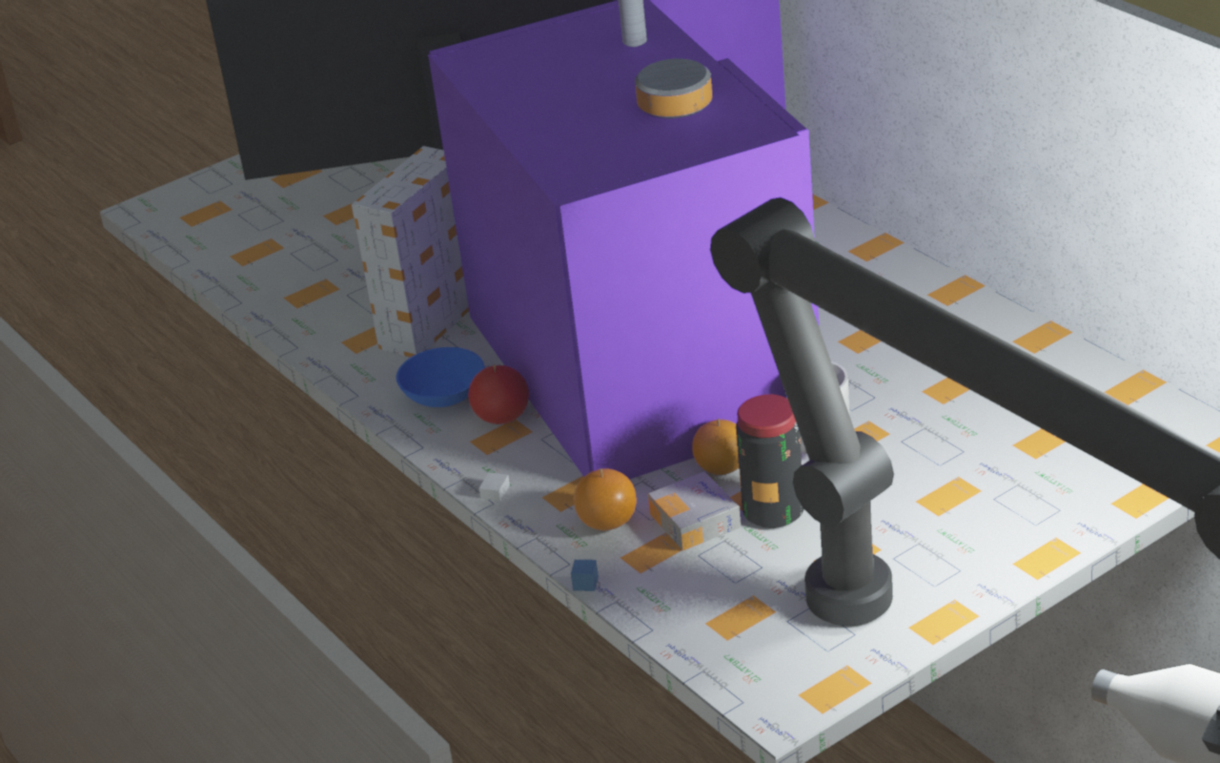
The bowl at (x=438, y=376) appears at a camera distance of 279 cm.
The point at (x=1118, y=212) appears at a camera distance of 259 cm.
The point at (x=795, y=500) appears at a camera distance of 247 cm.
The block at (x=494, y=486) appears at a camera distance of 258 cm.
The jar at (x=768, y=461) appears at a camera distance of 243 cm.
